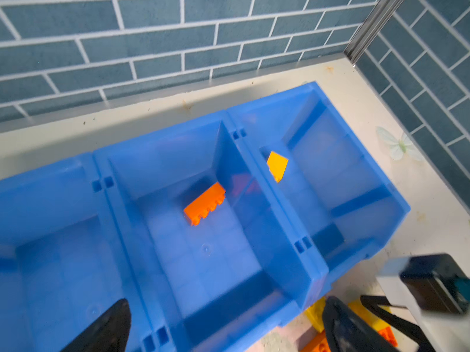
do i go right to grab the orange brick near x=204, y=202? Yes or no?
No.

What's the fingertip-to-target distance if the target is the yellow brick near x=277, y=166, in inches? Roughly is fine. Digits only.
10

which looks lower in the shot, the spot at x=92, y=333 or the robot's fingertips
The spot at x=92, y=333.

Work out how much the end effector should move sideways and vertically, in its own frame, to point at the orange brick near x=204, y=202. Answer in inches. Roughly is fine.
left by 1 / down by 2

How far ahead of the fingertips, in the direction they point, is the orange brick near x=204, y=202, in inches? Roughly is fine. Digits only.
7

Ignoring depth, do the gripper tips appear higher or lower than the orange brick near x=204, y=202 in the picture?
Lower.

